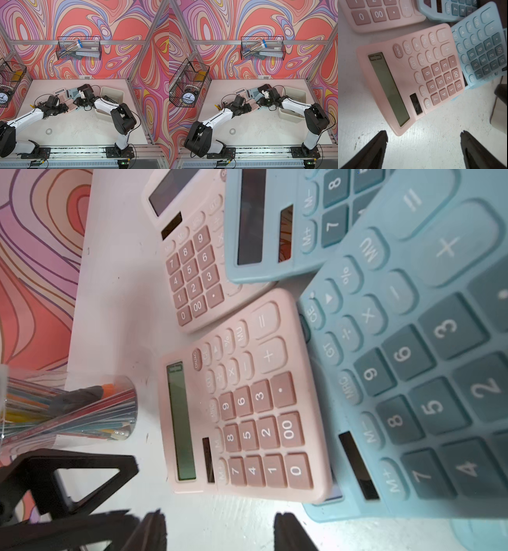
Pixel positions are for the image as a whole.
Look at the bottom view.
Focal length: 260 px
1. whats the distance gripper tips -> the blue calculator at pixel (x=469, y=348)
Report lengths in cm. Digits only.
10.2
